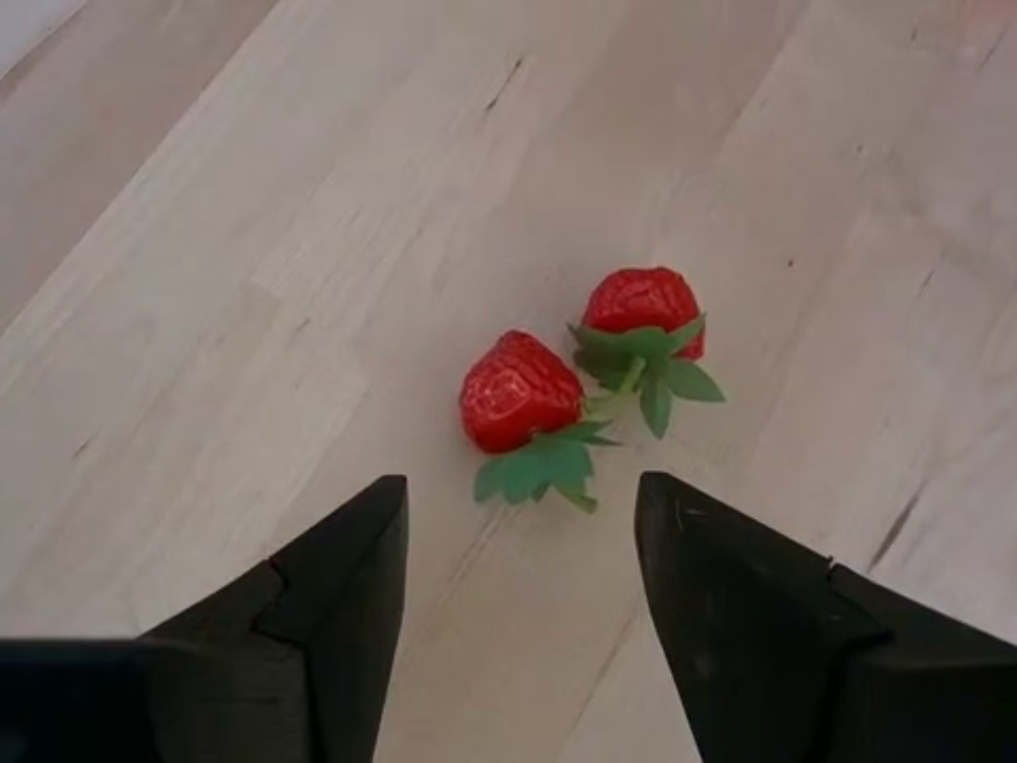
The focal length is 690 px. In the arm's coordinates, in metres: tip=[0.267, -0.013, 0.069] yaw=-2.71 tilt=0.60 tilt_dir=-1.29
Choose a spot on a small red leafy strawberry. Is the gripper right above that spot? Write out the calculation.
Small red leafy strawberry: at (528, 427)
Going straight down, the gripper lands at: (453, 528)
Offset right in the picture ≈ 0.015 m
Offset up in the picture ≈ 0.024 m
Picture right, in the arm's axes = (cos(yaw), sin(yaw)) = (cos(-2.71), sin(-2.71)) = (-0.908, -0.418)
Picture up, in the arm's axes = (-sin(yaw), cos(yaw)) = (0.418, -0.908)
Move = offset right × picture right + offset up × picture up = 0.015 × (-0.908, -0.418) + 0.024 × (0.418, -0.908) = (-0.004, -0.028) m
New position = tip + move = (0.267, -0.013) + (-0.004, -0.028) = (0.263, -0.041) m
Length of the move = √((-0.004)² + (-0.028)²) = 0.028 m
Lined up (within 0.02 m)? 0.028 ≥ 0.02, so no
